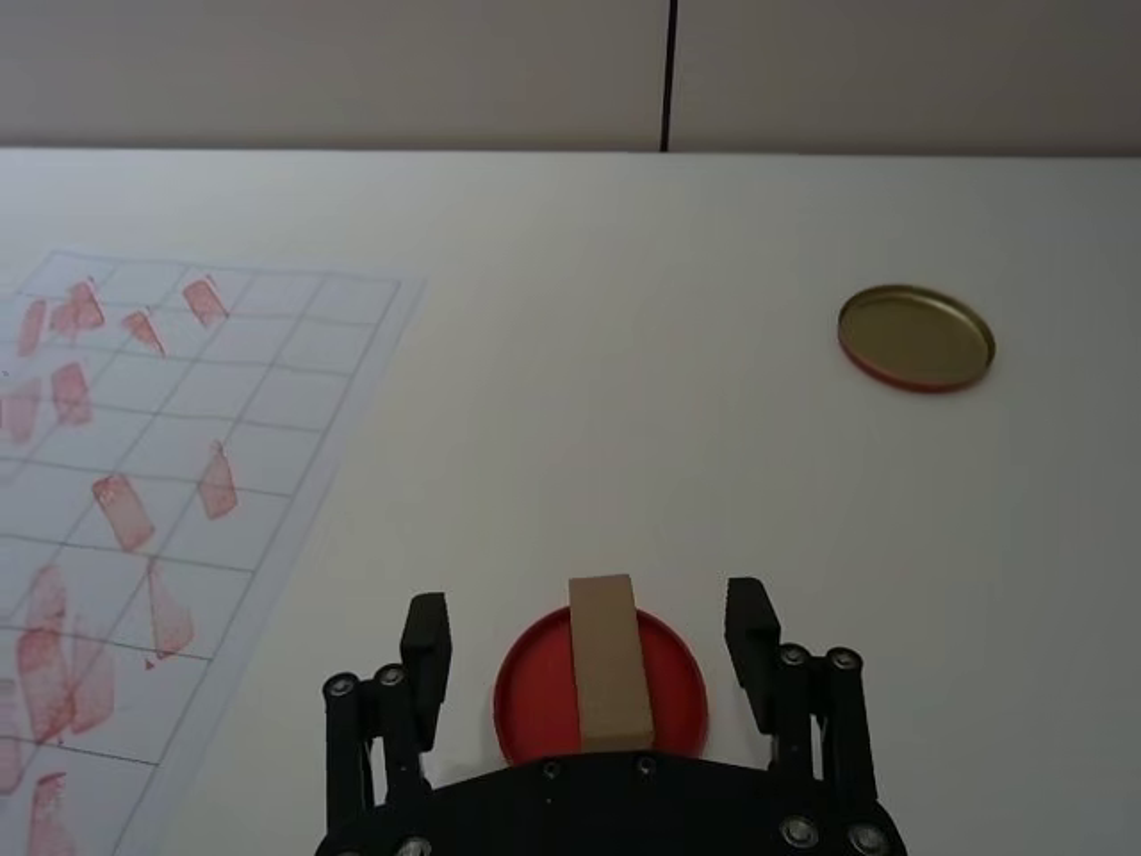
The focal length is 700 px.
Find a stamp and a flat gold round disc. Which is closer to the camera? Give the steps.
Stamp: at (608, 662), depth ≈ 19.1 cm
Flat gold round disc: at (917, 334), depth ≈ 31.8 cm
Compare the depths: 19.1 < 31.8
Closer: stamp
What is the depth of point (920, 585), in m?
0.24
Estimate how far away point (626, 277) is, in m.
0.35
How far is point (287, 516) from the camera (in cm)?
26.7
